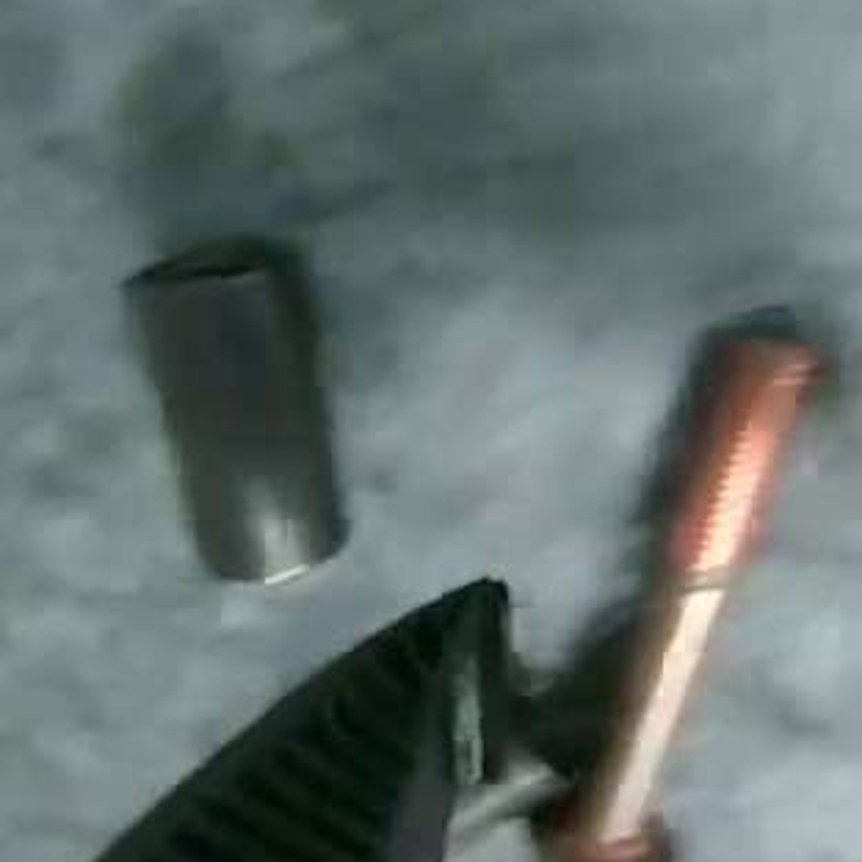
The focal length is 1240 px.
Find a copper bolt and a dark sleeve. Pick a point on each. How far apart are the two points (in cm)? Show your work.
Copper bolt: pixel (689, 540), depth: about 13.8 cm
Dark sleeve: pixel (238, 413), depth: about 13.0 cm
Gap across the image: about 5.0 cm
Depth gap = 13.8 - 13.0 = 0.8 cm
Straight-line distance = sqrt(gap across the image^2 + depth gap^2) = sqrt(5.0^2 + 0.8^2) = 5.1 cm
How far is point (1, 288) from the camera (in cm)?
13.9
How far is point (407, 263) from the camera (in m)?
0.135
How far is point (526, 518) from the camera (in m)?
0.144
